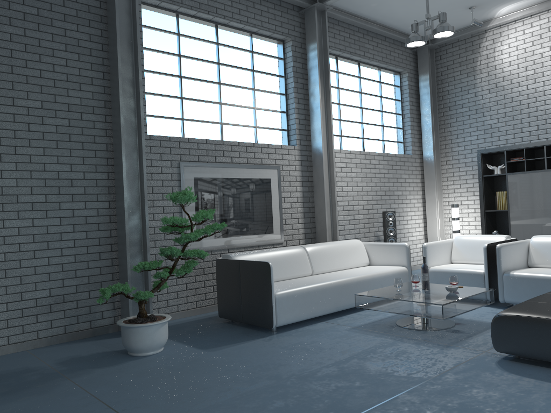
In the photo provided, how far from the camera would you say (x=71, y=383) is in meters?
3.27

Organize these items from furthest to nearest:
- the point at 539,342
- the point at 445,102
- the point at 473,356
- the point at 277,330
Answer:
the point at 445,102 → the point at 277,330 → the point at 473,356 → the point at 539,342

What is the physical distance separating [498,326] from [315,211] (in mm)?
3477

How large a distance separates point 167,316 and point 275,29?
4.12 metres

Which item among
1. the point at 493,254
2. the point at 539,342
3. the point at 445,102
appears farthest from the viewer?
the point at 445,102

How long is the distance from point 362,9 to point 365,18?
1.00 ft

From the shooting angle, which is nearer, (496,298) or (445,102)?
(496,298)

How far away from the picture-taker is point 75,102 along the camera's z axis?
4.59 metres

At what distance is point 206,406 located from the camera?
2.75 meters

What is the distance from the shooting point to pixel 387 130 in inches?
324

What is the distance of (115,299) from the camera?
4.76 metres

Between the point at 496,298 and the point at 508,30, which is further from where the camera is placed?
the point at 508,30

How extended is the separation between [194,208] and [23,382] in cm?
252

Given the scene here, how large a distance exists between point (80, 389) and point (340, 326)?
7.68 feet

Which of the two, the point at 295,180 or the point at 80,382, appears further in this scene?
the point at 295,180

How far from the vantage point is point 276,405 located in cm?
271

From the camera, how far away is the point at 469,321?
444cm

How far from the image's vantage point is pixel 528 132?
738 cm

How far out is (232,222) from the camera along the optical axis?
5.72 meters

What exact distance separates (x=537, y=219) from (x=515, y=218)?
31cm

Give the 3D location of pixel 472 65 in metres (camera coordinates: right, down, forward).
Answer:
(3.31, -2.37, 8.02)

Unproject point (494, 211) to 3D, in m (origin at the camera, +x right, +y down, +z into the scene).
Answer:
(3.47, 0.08, 7.55)

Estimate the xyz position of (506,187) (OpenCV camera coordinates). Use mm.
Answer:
(3597, -290, 7444)
